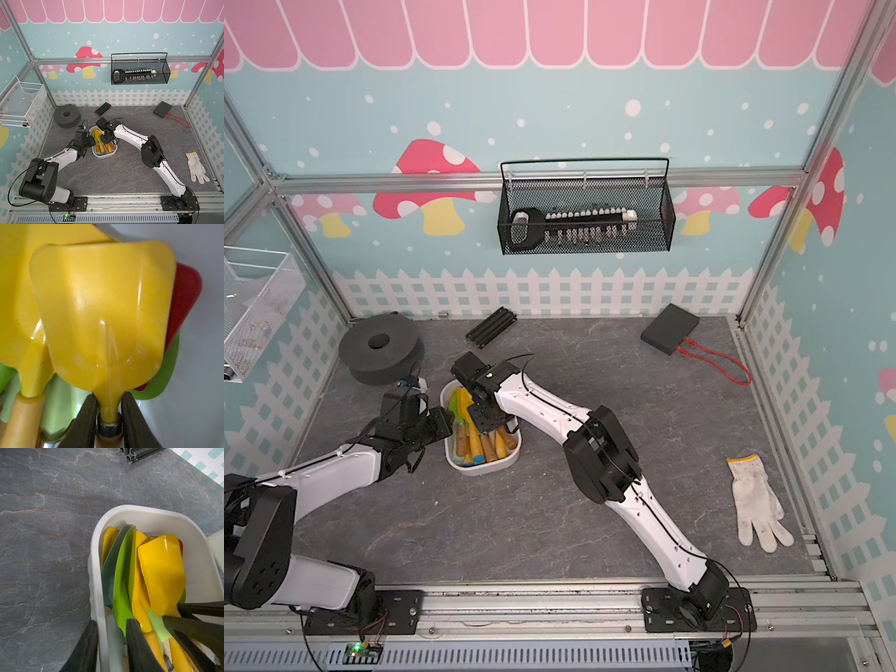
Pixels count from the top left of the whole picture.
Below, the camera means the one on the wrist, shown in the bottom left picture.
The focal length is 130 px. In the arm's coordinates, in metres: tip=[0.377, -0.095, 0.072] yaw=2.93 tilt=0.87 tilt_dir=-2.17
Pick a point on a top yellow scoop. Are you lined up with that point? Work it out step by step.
Top yellow scoop: pixel (162, 573)
Going straight down, the gripper lands at: (88, 618)
Offset right in the image: about 0.081 m
Offset up in the image: about 0.048 m
Image right, in the arm's axes = (cos(yaw), sin(yaw)) = (cos(2.93), sin(2.93)) = (-0.978, 0.210)
Image up, in the arm's axes = (-sin(yaw), cos(yaw)) = (-0.210, -0.978)
Move = offset right * image right + offset up * image up = 0.081 * (-0.978, 0.210) + 0.048 * (-0.210, -0.978) = (-0.089, -0.030) m
Target = tip + move = (0.377, -0.095) + (-0.089, -0.030) = (0.288, -0.125) m
Distance to move = sqrt((-0.089)^2 + (-0.030)^2) = 0.094 m
Lined up (within 0.02 m)? 0.094 >= 0.02, so no
